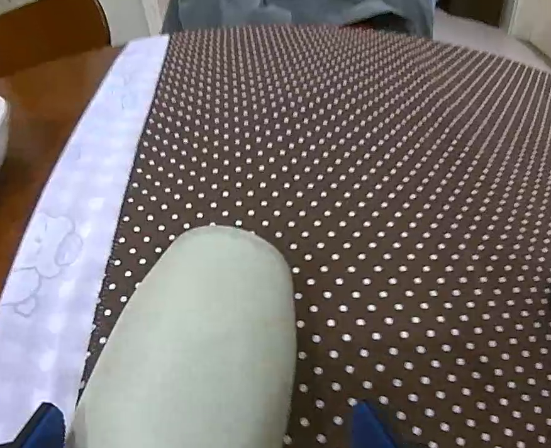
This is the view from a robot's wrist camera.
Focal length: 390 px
> What's the camera's distance to point <58, 141>, in centimeters? No need to be exact.
~31 cm
> Where along the depth axis is point <397, 410>, counting from the camera, in centimeters? No need to be exact.
~17 cm
> depth of point <460, 16>
[centimeters] No need to be exact.
~308 cm
> Point <233, 97> — depth, in centimeters? No need to be exact.
~35 cm
